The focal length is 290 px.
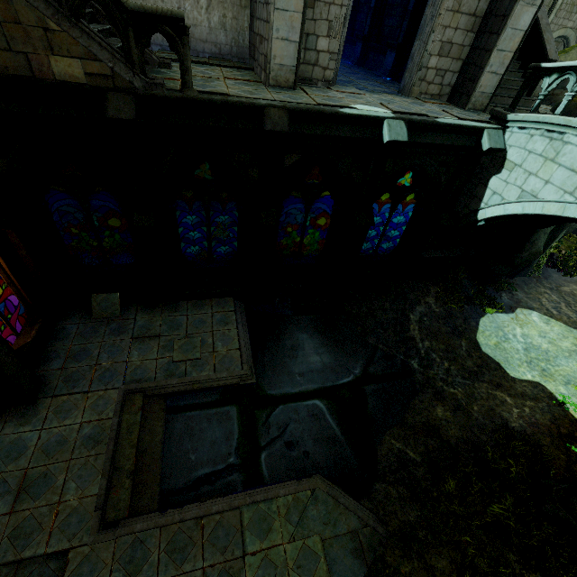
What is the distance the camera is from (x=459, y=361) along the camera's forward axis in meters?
9.95

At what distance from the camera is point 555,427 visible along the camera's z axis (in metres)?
8.22

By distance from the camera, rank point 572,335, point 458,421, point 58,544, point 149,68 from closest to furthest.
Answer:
1. point 58,544
2. point 149,68
3. point 458,421
4. point 572,335

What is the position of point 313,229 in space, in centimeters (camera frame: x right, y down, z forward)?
(296, -706, 3447)

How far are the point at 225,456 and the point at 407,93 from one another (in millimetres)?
12444

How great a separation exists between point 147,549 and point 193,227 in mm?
19040

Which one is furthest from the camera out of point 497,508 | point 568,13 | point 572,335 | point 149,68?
point 568,13

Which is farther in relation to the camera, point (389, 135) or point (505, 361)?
point (505, 361)

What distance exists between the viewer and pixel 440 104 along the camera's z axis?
966cm

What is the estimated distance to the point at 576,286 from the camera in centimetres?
1399

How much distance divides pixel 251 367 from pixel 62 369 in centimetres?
512

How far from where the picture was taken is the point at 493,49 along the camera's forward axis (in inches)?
332

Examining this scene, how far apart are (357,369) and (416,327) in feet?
9.28

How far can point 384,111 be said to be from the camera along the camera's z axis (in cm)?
761

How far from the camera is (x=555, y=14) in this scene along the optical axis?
2217 centimetres

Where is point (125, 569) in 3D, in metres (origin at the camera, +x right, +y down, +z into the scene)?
(-3.02, 5.21, 5.35)

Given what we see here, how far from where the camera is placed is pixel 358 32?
15.8 metres

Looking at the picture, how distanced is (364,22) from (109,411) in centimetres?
2065

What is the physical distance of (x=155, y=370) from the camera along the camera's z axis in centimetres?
819

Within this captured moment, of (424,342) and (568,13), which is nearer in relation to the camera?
(424,342)

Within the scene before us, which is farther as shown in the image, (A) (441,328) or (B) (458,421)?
(A) (441,328)

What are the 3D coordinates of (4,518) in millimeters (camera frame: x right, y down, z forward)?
(-5517, 4482, 5613)

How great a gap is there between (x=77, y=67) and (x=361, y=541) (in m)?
11.0
